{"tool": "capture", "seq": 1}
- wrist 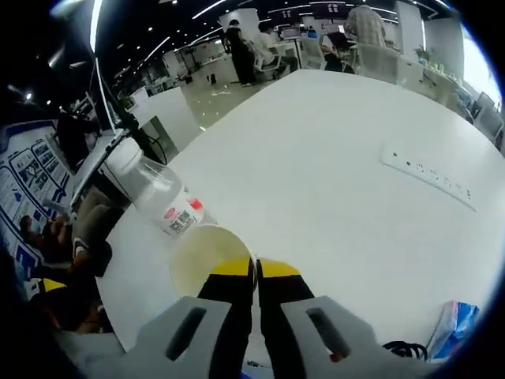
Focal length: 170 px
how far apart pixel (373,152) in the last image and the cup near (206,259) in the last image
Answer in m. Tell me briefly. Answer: ~0.316 m
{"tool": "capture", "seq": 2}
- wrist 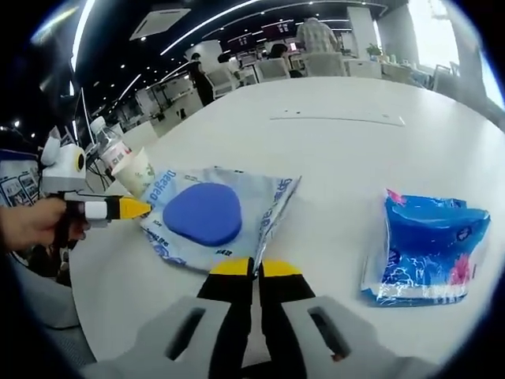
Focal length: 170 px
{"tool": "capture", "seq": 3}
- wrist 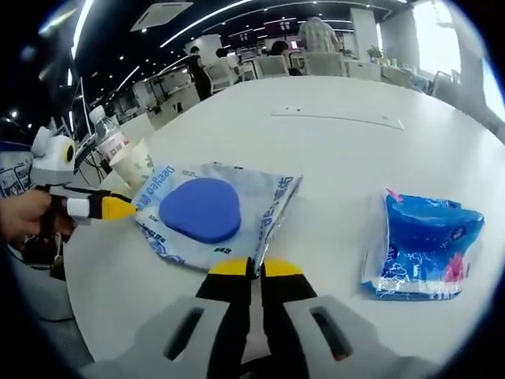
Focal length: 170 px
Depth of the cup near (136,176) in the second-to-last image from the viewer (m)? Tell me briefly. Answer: About 0.204 m from the camera.
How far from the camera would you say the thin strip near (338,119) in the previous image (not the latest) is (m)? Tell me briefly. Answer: 0.277 m from the camera.
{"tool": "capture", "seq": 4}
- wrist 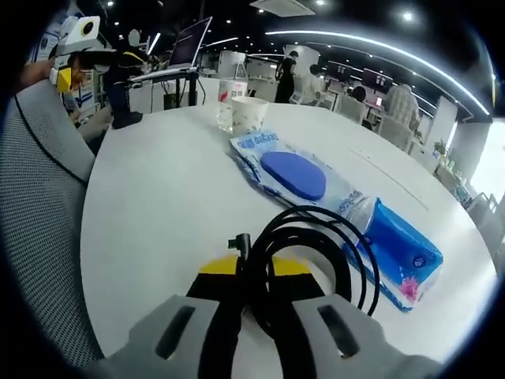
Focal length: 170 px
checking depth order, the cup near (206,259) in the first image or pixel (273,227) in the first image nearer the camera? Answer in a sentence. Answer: The cup near (206,259) in the first image is closest.
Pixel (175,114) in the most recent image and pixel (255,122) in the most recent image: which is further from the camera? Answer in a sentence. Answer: That's pixel (175,114) in the most recent image.
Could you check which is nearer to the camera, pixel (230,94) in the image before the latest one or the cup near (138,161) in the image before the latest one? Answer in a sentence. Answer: The cup near (138,161) in the image before the latest one is in front.
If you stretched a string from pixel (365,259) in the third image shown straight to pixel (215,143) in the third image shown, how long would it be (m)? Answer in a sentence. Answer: I get 0.296 m.
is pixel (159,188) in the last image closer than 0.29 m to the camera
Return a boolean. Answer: true
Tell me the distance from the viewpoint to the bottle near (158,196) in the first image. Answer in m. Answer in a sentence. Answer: The depth is 0.134 m.
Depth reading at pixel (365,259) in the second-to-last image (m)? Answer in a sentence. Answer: Pixel (365,259) in the second-to-last image sits about 0.103 m away.
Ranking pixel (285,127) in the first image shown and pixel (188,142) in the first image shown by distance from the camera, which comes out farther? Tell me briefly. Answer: pixel (188,142) in the first image shown
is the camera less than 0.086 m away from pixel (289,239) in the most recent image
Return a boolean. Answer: false
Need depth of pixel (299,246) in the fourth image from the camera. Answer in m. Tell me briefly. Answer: Around 0.149 m.
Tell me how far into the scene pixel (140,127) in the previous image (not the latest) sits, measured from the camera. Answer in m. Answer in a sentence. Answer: Its depth is about 1.513 m.
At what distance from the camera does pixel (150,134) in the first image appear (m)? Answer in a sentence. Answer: The depth is 1.508 m.
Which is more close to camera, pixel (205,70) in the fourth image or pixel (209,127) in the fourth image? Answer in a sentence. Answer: Pixel (209,127) in the fourth image is nearer.
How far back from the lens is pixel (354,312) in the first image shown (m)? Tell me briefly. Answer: Looks like 0.122 m.
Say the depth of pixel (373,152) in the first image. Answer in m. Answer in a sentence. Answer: I'd estimate 0.253 m.
